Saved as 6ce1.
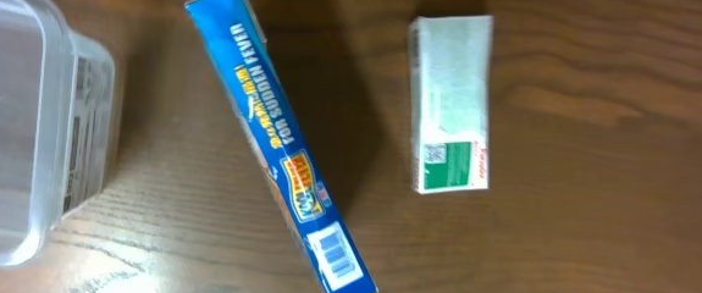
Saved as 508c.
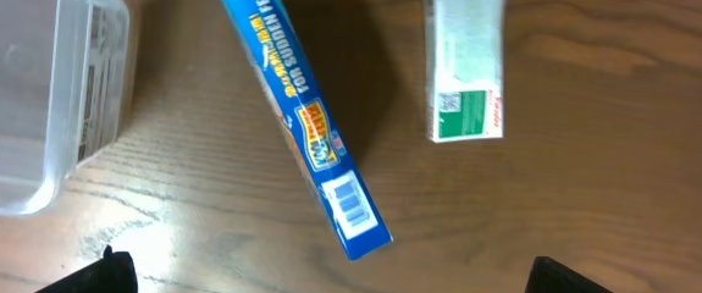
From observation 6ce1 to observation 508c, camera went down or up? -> down
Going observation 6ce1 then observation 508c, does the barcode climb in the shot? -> yes
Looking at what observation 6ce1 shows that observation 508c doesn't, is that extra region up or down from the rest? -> up
